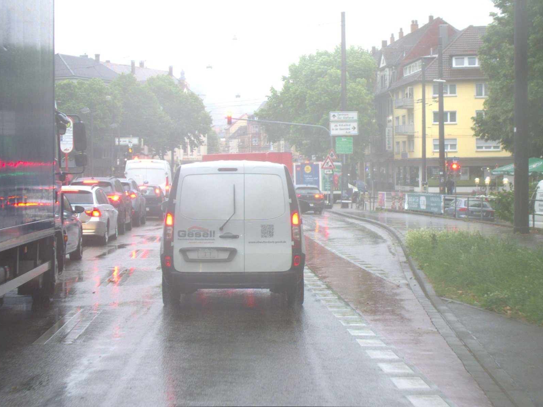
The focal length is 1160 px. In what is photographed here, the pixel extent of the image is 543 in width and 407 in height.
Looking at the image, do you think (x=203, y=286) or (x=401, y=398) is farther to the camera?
(x=203, y=286)

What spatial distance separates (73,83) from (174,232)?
6838 millimetres

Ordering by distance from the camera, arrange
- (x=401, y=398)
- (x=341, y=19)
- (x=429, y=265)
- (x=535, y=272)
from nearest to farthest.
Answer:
(x=401, y=398)
(x=535, y=272)
(x=429, y=265)
(x=341, y=19)

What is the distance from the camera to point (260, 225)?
13.5 meters

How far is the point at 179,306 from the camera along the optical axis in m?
13.5

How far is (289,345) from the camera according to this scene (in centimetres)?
1343

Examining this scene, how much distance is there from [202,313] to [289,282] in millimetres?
1065

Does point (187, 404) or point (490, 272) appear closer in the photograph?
point (187, 404)

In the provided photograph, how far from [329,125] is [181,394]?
59092mm

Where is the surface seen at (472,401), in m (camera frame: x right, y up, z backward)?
(1.41, -1.38, -8.18)

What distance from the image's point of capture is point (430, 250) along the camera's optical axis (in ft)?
71.1

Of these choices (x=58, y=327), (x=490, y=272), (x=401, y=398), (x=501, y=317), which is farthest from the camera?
(x=490, y=272)

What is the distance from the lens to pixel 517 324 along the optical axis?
12377 millimetres

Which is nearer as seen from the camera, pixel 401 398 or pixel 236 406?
pixel 401 398

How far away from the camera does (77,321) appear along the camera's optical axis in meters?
6.67

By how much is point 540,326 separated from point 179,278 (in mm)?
4118

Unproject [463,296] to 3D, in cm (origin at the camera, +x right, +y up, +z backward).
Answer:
(251, -121, -1526)

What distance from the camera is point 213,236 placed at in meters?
13.4

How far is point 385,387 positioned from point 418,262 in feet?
44.8

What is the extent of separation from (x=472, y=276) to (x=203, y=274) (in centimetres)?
460

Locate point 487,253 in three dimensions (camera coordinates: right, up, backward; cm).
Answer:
(313, -72, -1687)

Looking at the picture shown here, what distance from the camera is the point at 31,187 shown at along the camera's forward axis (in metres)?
6.81

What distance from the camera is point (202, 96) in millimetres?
13440
